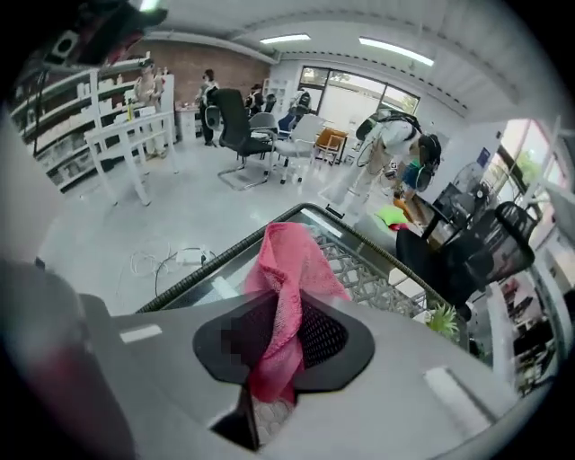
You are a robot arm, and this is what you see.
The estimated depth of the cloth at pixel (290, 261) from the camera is 12 cm.
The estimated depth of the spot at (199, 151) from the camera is 211 cm.
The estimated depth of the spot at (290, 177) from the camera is 192 cm.
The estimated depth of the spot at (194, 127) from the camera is 248 cm.
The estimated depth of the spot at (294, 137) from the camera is 167 cm.
